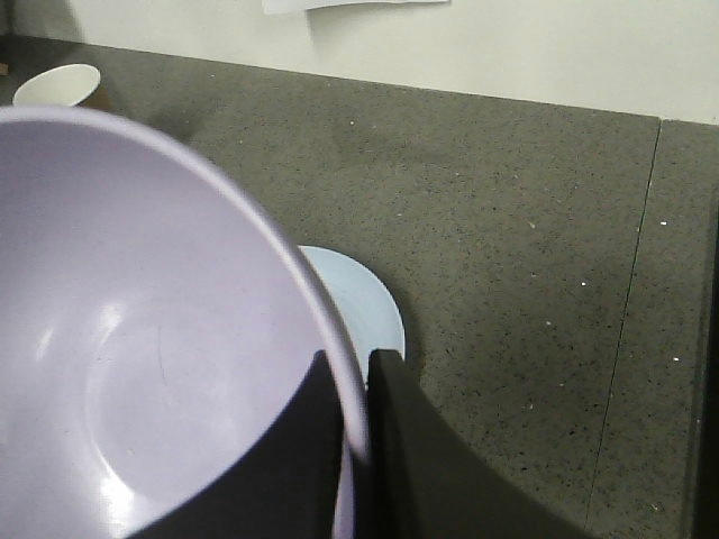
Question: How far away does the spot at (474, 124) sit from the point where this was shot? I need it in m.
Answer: Looking through the camera, the spot at (474, 124) is about 0.630 meters away.

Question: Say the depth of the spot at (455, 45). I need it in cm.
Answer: The distance between the lens and the spot at (455, 45) is 63.1 centimeters.

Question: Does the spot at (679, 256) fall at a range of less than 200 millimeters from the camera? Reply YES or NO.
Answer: NO.

